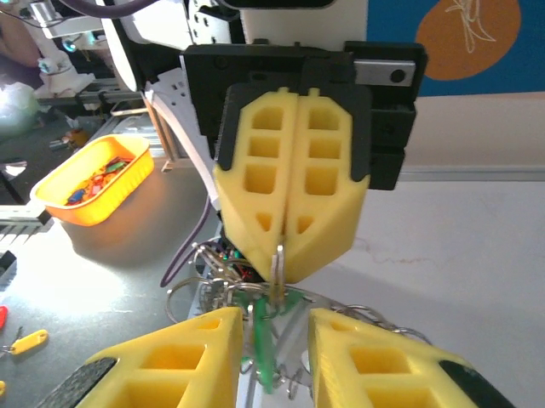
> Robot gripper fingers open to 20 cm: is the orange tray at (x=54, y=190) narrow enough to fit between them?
No
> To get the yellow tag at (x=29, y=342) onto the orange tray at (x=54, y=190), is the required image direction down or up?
up
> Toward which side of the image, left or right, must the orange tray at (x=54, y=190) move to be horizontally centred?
right
